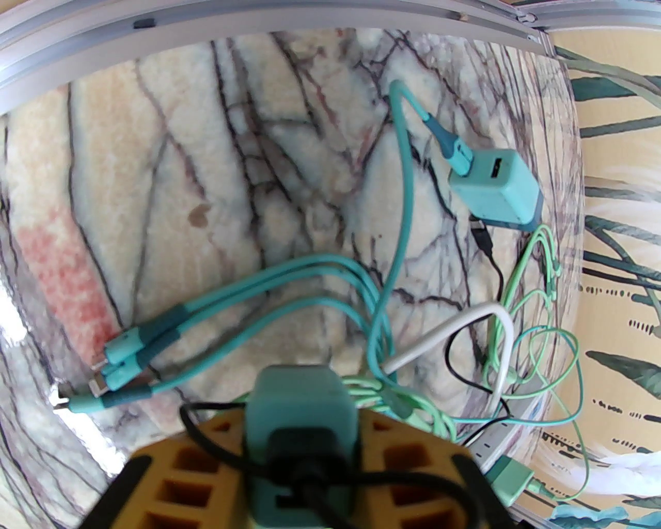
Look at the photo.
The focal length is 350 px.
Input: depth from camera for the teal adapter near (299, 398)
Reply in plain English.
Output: The teal adapter near (299, 398) has a depth from the camera of 6.6 centimeters.
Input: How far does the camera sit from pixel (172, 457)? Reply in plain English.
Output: The camera is separated from pixel (172, 457) by 6.1 centimeters.
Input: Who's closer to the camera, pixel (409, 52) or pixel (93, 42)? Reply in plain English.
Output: Of pixel (409, 52) and pixel (93, 42), the shallower in depth is pixel (93, 42).
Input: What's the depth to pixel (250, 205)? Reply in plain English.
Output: Pixel (250, 205) lies at roughly 11.7 centimeters from the camera.
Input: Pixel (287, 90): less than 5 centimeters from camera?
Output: no
